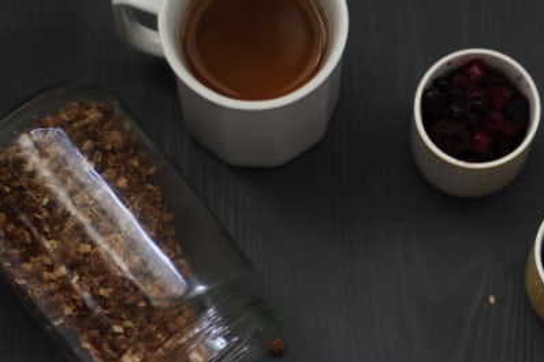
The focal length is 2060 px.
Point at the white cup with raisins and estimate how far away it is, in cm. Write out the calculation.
Position in the image: (473, 122)
Opposite edges: (455, 196), (492, 51)
Size in pixels = sqrt((492 - 455)^2 + (196 - 51)^2) = 150 px
True size: about 6.4 cm
Depth = focal length * true size / size in pixels = 2060 * 6.4 / 150 = 87.9 cm
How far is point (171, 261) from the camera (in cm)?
86.4
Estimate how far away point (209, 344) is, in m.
0.883
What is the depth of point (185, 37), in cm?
86.1
